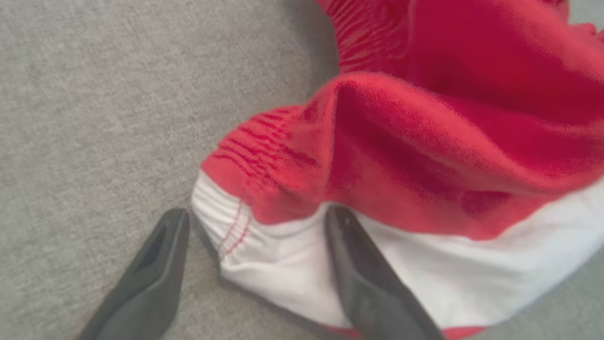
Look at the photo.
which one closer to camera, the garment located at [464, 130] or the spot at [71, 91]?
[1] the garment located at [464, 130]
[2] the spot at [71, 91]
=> [1] the garment located at [464, 130]
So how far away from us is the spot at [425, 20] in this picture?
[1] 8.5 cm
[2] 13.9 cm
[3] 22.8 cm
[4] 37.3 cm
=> [1] 8.5 cm
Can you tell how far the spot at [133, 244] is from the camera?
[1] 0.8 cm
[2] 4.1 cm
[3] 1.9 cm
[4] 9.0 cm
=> [4] 9.0 cm
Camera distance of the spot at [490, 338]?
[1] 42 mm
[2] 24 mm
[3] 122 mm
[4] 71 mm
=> [3] 122 mm
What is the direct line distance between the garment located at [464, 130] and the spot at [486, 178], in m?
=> 0.012 m
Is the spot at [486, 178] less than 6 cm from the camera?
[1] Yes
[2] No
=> [2] No
